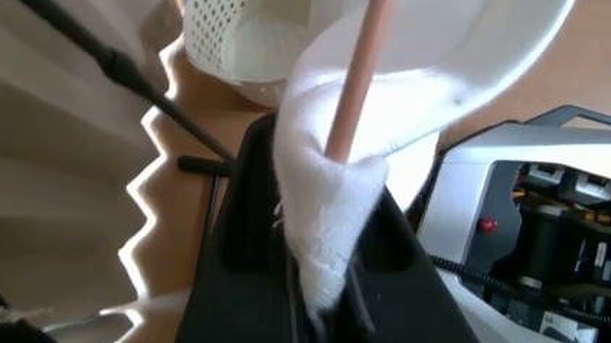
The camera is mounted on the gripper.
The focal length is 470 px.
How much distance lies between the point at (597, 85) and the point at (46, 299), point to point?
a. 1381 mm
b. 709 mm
a
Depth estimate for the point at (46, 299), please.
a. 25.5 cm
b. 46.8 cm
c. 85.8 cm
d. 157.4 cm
c
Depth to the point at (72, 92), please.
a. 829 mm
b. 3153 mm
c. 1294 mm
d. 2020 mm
a
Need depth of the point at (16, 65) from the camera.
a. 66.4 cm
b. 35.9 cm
a
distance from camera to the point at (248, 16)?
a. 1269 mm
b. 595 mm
a
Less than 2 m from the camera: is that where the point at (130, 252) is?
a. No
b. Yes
b
